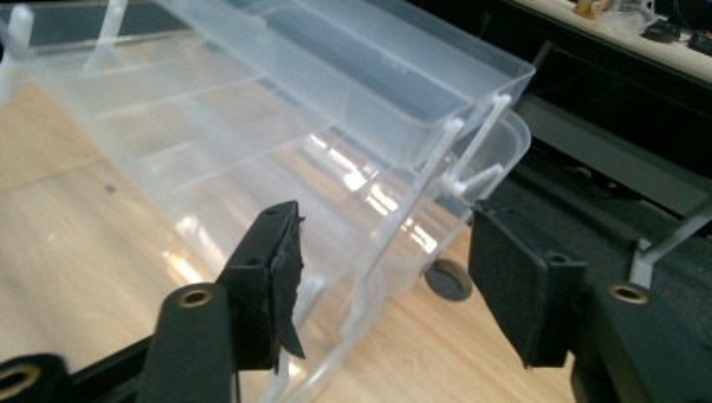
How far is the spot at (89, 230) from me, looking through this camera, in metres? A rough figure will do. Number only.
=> 0.30
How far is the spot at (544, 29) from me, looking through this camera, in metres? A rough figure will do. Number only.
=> 0.85
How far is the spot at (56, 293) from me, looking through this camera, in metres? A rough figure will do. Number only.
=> 0.26
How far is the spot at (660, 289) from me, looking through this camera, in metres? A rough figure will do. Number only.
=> 1.37
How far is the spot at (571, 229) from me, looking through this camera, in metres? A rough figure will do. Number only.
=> 1.52
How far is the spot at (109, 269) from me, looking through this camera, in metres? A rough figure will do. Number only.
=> 0.28
